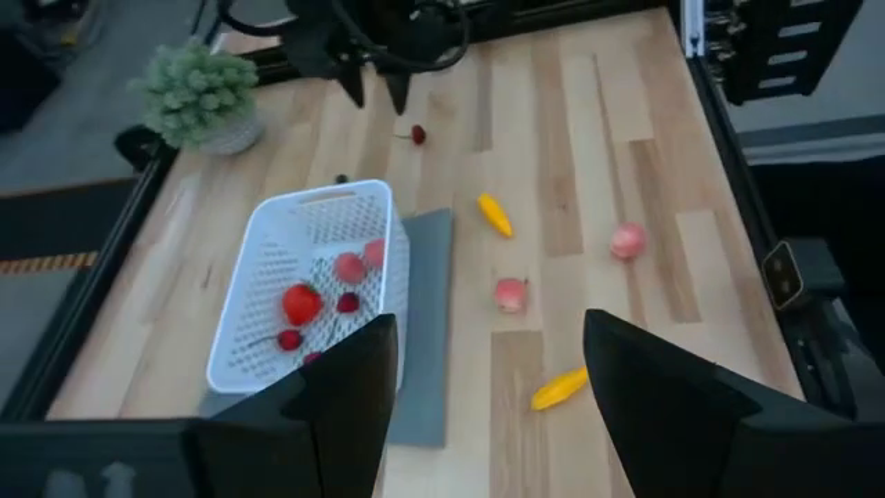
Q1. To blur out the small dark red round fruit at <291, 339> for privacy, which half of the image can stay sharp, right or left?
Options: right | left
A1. right

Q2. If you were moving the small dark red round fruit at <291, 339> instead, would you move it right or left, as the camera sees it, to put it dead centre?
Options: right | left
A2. right

